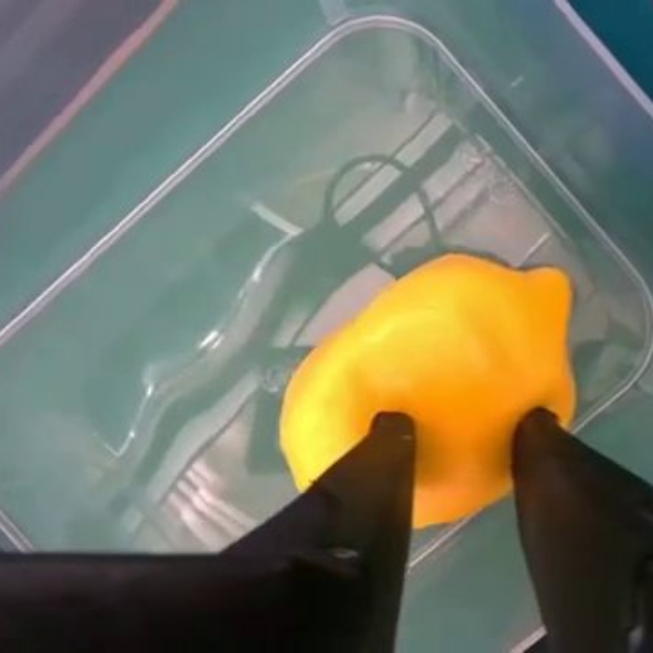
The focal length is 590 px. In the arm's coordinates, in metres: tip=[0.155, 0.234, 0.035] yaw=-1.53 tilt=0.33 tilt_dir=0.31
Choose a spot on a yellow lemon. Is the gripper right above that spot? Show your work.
Yellow lemon: pixel (448, 354)
Where the gripper would land: (469, 434)
Gap right in the picture ≈ -0.004 m
Gap up in the picture ≈ 0.014 m
Picture right, in the arm's axes = (cos(yaw), sin(yaw)) = (cos(-1.53), sin(-1.53)) = (0.041, -0.999)
Picture up, in the arm's axes = (-sin(yaw), cos(yaw)) = (0.999, 0.041)
Move = gap right × picture right + gap up × picture up = -0.004 × (0.041, -0.999) + 0.014 × (0.999, 0.041) = (0.014, 0.005) m
Goal = tip + move = (0.155, 0.234) + (0.014, 0.005) = (0.169, 0.239) m
Length of the move = √(0.014² + 0.005²) = 0.015 m
Lined up (within 0.02 m)? 0.015 < 0.02, so yes
